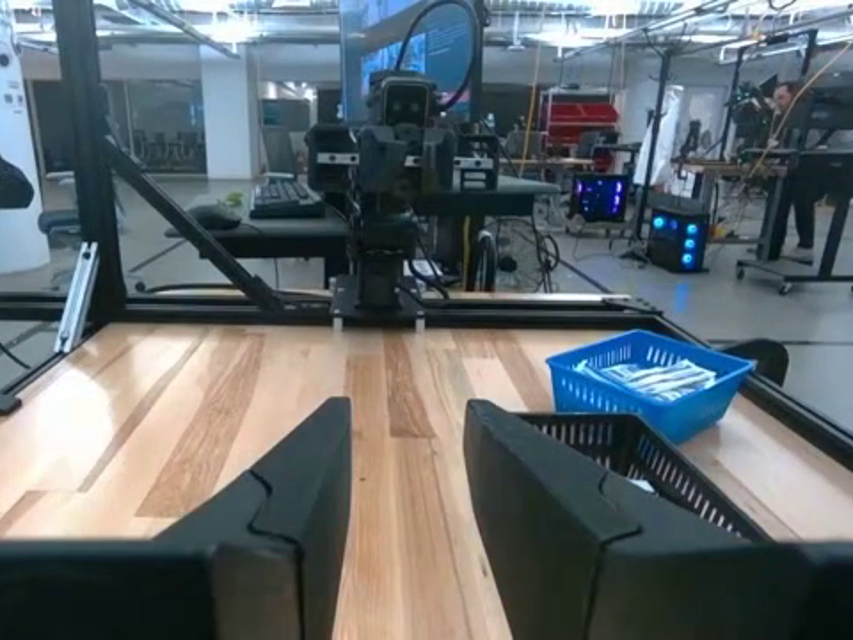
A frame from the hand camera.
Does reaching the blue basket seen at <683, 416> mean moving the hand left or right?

Hmm, right.

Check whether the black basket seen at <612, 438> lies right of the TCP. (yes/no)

Yes

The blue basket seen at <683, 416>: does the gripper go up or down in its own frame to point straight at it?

Shift down.

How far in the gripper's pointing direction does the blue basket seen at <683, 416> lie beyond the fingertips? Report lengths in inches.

Still 11.7 in.

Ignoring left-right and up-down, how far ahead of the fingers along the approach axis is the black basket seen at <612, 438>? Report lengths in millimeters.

About 266 mm along the axis.

